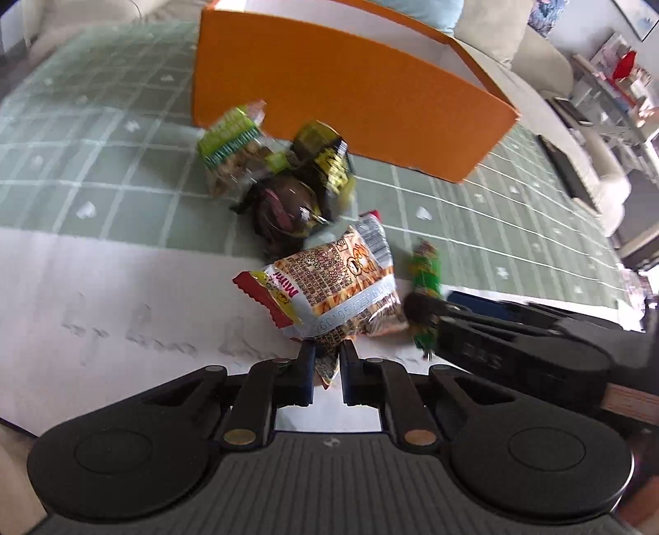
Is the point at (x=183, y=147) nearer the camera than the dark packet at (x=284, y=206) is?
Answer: No
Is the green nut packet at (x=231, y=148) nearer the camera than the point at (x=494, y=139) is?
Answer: Yes
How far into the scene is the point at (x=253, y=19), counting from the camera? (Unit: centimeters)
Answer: 15.0 centimeters
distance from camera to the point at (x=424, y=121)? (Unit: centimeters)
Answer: 24.0 centimeters
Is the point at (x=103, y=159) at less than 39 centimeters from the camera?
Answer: Yes
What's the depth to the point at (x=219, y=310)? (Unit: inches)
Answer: 7.0 inches
